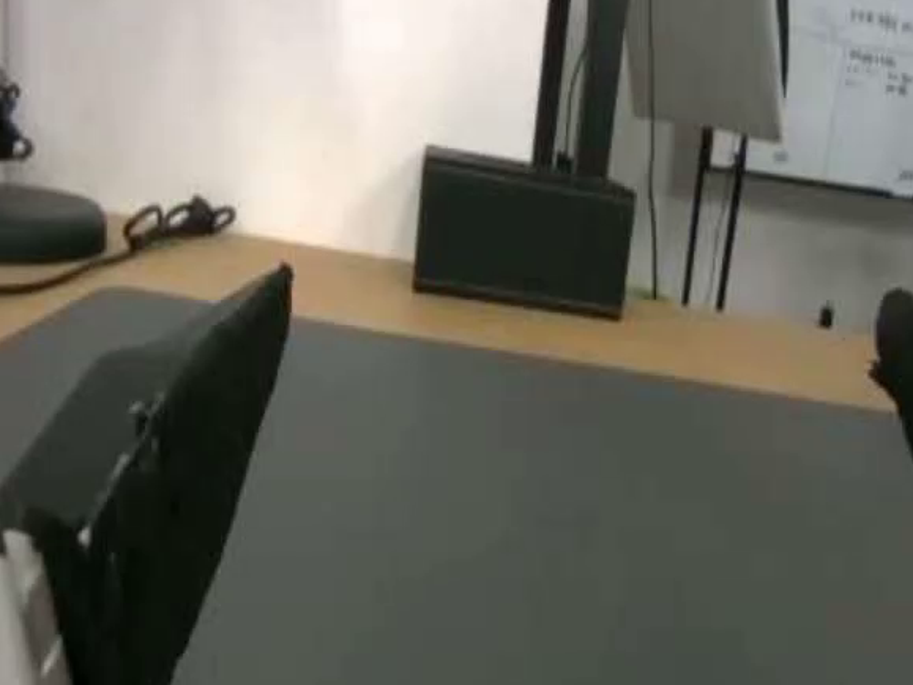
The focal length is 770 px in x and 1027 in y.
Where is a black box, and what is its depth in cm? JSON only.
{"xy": [510, 231], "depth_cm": 70.5}
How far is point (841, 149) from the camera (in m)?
2.96
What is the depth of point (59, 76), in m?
0.77
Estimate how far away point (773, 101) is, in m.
1.83
